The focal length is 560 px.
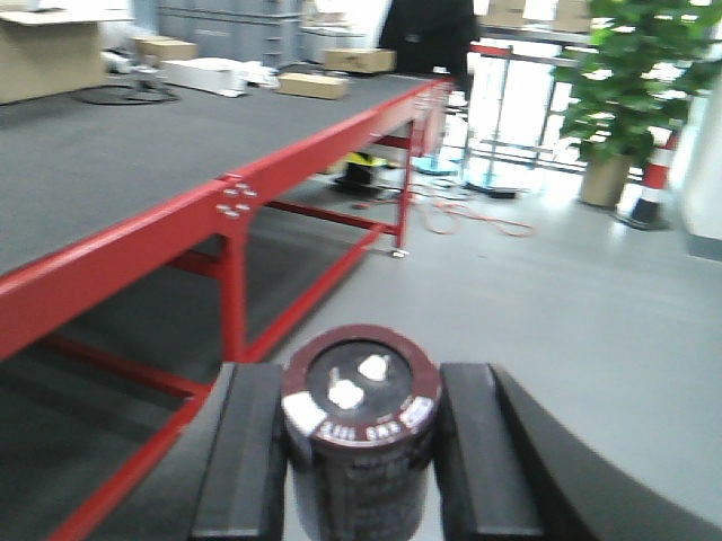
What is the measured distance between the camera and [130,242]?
0.927 metres

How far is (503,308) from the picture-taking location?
2.228 m

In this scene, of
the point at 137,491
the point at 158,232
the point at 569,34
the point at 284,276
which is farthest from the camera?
the point at 569,34

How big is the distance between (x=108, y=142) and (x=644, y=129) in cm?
270.3

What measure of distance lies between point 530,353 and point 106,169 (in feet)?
4.803

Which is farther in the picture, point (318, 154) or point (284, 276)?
point (284, 276)

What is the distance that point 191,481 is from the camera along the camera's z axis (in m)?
0.080

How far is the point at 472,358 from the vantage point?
1.888 meters

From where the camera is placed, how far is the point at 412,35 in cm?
260.6

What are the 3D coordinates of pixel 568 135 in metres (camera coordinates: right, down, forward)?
(1.209, -0.681, 3.285)

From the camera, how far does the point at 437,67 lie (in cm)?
267.1

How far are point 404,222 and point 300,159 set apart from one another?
51.62 inches

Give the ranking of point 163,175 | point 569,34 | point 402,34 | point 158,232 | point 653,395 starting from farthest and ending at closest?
point 569,34, point 402,34, point 653,395, point 163,175, point 158,232

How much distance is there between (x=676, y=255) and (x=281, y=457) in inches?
121.50

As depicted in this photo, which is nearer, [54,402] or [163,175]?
[163,175]

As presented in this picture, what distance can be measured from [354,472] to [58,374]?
184.9 centimetres

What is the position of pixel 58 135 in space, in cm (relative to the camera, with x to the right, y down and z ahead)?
(-74.9, -29.0, 140.2)

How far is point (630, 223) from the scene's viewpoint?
3.081 m

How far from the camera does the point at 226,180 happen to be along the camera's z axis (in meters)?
1.154

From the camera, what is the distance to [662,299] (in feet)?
7.729

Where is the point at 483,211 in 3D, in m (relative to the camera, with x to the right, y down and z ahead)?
(0.701, -0.234, 3.197)

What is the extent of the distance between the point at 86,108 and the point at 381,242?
1.454 m

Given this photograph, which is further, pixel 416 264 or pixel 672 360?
pixel 416 264
